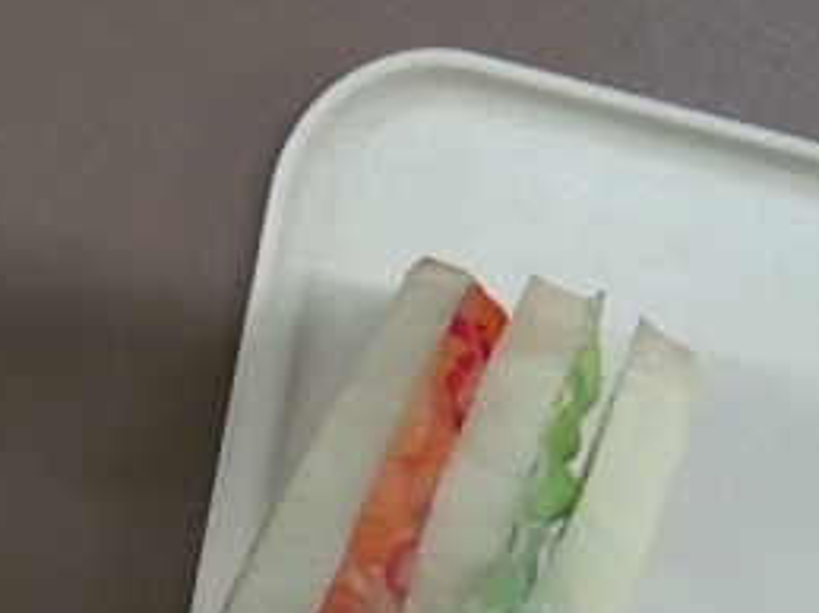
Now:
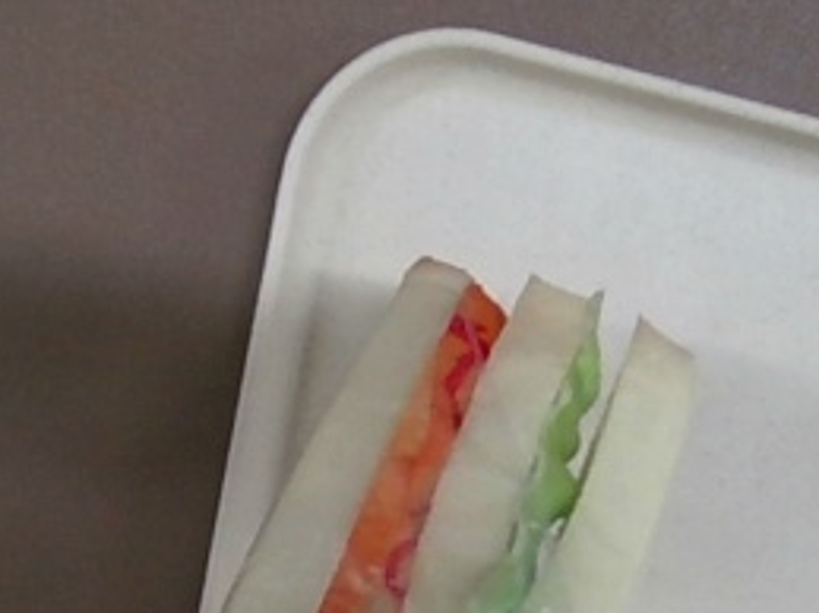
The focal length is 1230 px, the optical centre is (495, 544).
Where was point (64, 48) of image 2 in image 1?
[58, 66]
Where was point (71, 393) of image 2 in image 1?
[63, 403]
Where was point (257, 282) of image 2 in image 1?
[246, 294]
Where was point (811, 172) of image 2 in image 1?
[787, 187]
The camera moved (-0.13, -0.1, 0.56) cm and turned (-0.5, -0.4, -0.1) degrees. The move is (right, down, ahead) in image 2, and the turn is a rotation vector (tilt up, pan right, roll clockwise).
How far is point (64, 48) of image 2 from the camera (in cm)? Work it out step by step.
In image 1: (58, 66)
Lens distortion: small
Corrected for the turn = (58, 66) rotated by (0.5, 0.4, 0.1) degrees = (67, 54)
Parallax in y = 54 - 48 = 6 px, too small to triangulate
Estimated depth ~ 24.4 cm
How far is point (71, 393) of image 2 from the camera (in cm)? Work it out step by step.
In image 1: (63, 403)
Lens distortion: small
Corrected for the turn = (63, 403) rotated by (0.5, 0.4, 0.1) degrees = (72, 392)
Parallax in x = 72 - 71 = 1 px, too small to triangulate
Estimated depth ~ 25.8 cm
